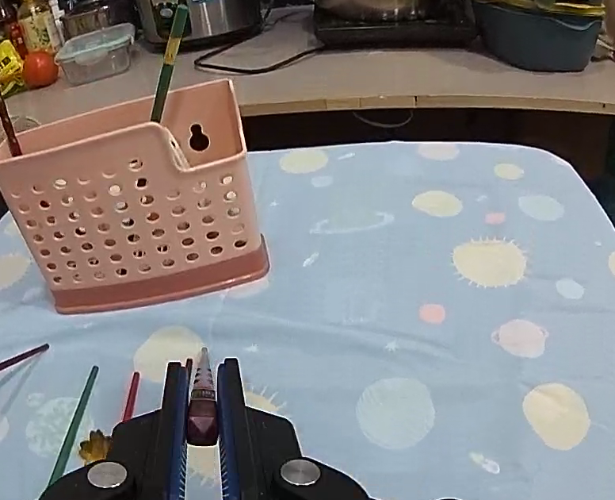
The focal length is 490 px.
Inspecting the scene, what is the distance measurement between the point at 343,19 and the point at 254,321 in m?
0.625

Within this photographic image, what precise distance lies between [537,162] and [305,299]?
0.331 meters

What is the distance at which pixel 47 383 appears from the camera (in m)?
0.314

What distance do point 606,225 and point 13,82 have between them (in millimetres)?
1021

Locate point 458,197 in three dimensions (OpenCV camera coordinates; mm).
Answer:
(147, -50, 458)

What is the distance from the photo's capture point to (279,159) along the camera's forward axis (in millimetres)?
549

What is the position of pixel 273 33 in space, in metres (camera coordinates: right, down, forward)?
(-0.054, -0.430, 0.915)

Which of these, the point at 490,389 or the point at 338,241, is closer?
the point at 490,389

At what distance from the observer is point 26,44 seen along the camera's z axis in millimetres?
910

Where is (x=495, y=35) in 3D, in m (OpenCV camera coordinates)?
(0.310, -0.329, 0.683)

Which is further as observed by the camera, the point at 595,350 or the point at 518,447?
the point at 595,350

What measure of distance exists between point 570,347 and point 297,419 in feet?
0.636

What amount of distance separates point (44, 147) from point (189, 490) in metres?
0.281

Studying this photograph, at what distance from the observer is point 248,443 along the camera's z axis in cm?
8.5

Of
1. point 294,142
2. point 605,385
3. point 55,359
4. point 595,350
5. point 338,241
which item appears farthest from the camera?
point 294,142

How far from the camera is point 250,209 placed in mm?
362

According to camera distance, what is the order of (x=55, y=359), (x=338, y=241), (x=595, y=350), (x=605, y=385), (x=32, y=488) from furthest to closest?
(x=338, y=241) > (x=55, y=359) > (x=595, y=350) > (x=605, y=385) > (x=32, y=488)

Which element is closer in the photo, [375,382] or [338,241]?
[375,382]

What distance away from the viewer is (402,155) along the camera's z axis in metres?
0.534

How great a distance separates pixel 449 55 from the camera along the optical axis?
2.415 feet

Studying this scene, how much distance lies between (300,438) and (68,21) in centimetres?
108.0

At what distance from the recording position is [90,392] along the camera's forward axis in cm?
30.7

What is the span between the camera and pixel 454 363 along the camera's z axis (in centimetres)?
30.4
